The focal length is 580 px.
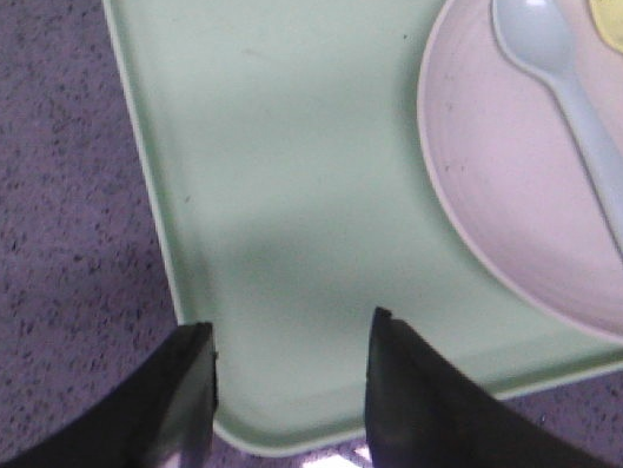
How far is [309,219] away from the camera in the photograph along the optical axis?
10.35 inches

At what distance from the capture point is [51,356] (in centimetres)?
24.6

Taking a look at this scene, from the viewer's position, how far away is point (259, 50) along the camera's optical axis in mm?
274

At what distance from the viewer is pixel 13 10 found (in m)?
0.270

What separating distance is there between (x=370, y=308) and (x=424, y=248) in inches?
1.46

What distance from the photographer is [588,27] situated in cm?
28.3

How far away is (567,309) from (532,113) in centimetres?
9.1

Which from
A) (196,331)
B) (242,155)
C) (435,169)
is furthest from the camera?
(242,155)

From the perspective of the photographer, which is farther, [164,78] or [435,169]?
[164,78]

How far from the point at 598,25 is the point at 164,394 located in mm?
282

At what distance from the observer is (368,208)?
0.871 feet

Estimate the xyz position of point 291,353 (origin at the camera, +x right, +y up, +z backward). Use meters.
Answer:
(-0.009, -0.052, -0.252)

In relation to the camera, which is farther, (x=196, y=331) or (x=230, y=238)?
(x=230, y=238)

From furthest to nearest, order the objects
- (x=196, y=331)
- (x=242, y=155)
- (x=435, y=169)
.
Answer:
1. (x=242, y=155)
2. (x=435, y=169)
3. (x=196, y=331)

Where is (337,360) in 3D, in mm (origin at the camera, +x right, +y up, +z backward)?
(11, -55, -253)

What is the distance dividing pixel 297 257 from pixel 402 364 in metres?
0.163

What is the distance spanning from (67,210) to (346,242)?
12.7 cm

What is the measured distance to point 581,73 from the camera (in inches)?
10.97

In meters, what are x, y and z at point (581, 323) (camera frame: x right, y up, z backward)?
(0.107, -0.036, -0.237)

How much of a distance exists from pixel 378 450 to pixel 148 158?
18.1cm

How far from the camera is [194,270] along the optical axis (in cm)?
25.5

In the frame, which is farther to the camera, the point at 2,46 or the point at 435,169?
the point at 2,46

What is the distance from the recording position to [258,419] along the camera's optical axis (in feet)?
0.804
